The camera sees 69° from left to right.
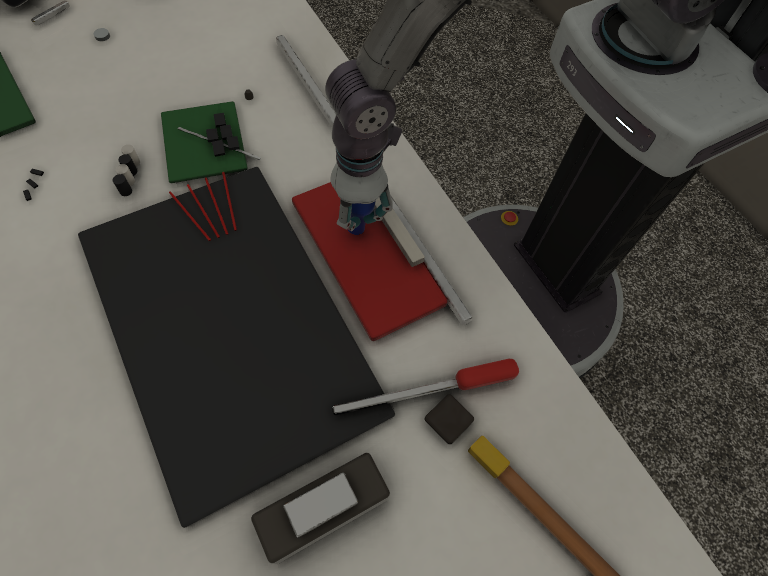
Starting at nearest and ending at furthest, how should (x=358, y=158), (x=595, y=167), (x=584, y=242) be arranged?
(x=358, y=158), (x=595, y=167), (x=584, y=242)

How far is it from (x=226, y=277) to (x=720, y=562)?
54.56 inches

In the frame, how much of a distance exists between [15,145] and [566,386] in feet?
3.196

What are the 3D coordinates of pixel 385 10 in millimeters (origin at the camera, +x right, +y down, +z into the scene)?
(1, -272, 548)

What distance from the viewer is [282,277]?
843 millimetres

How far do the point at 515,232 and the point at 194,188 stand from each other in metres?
0.895

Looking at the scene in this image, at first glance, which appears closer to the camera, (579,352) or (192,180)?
(192,180)

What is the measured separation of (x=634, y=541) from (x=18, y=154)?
110.2 centimetres

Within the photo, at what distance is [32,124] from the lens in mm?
969

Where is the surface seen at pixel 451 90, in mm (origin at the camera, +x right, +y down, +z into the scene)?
(253, -740, 2093)

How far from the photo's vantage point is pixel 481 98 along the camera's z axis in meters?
2.081

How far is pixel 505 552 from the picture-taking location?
692 millimetres

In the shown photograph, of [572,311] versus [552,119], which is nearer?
[572,311]

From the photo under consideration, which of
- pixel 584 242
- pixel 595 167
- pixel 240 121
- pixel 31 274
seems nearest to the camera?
pixel 31 274

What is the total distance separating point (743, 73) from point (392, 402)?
0.635 m

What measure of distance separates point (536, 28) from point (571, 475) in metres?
2.056

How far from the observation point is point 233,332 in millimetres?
798

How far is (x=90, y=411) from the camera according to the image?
74.6cm

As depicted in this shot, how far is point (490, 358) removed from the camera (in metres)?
0.810

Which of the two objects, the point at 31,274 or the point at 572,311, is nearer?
the point at 31,274

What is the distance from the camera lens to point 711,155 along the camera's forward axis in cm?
72.9

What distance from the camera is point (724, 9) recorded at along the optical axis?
0.758m

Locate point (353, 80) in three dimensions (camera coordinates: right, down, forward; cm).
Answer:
(-3.3, -22.2, 59.8)
